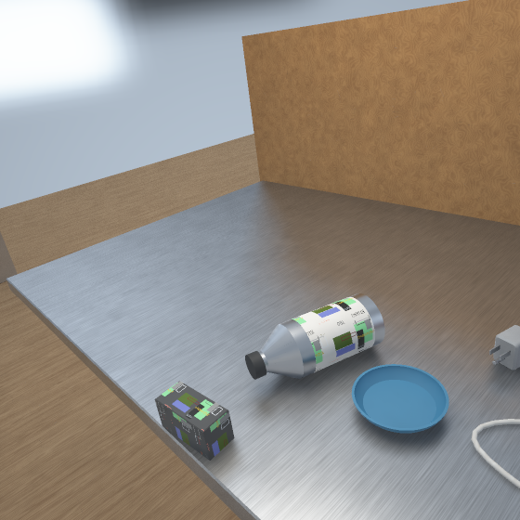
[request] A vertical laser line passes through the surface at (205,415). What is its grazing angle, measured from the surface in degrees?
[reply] roughly 90 degrees
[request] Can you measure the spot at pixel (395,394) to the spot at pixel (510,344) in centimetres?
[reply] roughly 14 cm
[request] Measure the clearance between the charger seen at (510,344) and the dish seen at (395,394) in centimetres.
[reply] roughly 7 cm
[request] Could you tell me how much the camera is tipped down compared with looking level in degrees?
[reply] roughly 26 degrees
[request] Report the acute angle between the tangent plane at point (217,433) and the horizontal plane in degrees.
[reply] roughly 90 degrees
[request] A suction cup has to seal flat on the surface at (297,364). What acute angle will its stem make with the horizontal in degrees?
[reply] roughly 5 degrees
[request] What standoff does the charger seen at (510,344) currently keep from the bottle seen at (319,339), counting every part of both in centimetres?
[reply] roughly 12 cm
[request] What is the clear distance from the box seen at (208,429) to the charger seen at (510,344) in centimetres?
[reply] roughly 30 cm
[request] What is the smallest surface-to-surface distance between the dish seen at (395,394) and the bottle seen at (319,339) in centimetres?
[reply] roughly 3 cm
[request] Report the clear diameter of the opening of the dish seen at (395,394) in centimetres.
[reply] roughly 9 cm
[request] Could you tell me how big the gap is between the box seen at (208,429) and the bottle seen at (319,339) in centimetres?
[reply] roughly 6 cm
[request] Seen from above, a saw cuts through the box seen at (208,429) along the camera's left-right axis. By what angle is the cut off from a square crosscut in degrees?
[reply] roughly 45 degrees
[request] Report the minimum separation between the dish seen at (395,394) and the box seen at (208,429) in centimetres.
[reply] roughly 13 cm
